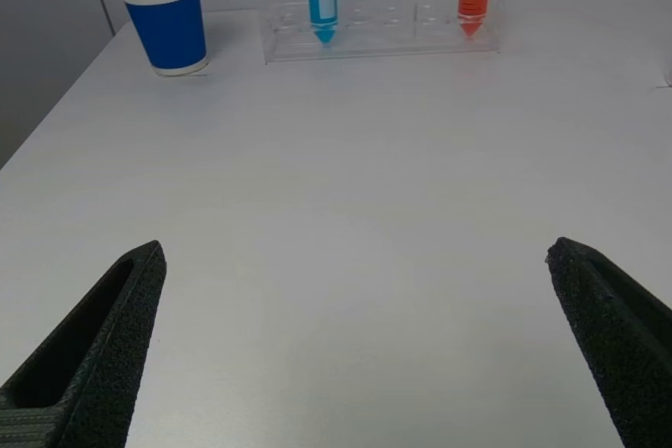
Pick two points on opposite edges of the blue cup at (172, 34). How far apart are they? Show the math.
True size ≈ 6.2 cm
Edge pixels: (140, 39), (204, 31)
Size in pixels = √((204 − 140)² + (39 − 31)²) = 64 px
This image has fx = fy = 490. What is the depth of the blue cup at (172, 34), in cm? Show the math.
Distance = focal length × true size ÷ size in pixels = 490 × 6.2 ÷ 64 = 47.5 cm
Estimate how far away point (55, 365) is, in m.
0.084
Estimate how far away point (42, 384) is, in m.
0.081
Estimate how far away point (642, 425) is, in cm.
8.4
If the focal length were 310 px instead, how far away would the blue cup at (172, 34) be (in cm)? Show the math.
Distance = focal length × true size ÷ size in pixels = 310 × 6.2 ÷ 64 = 30.0 cm
